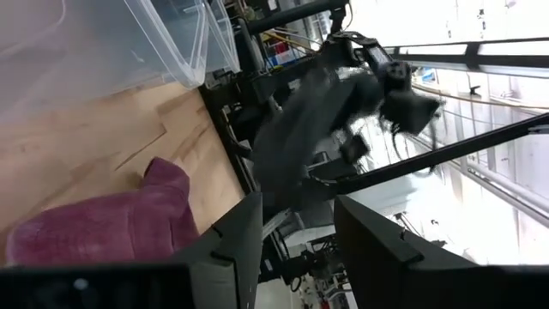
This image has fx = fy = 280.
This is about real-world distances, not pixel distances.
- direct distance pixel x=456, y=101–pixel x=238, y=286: 202in.
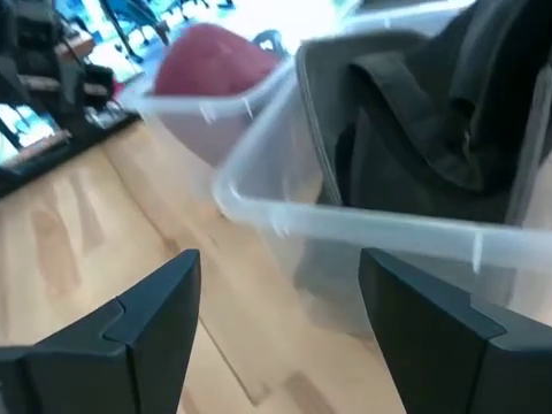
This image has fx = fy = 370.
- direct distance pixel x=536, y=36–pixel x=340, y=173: 6in.
